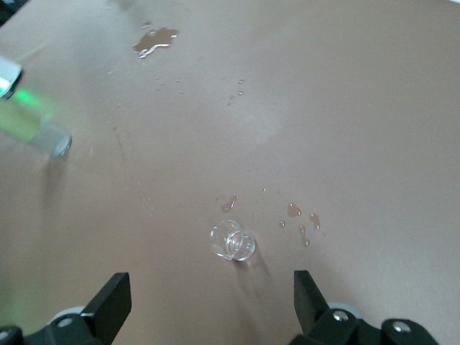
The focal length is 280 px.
how wide the cup is? Use centimetres.
5.5 cm
What depth would a depth sensor at the camera report for the cup? Use centimetres.
43.3 cm
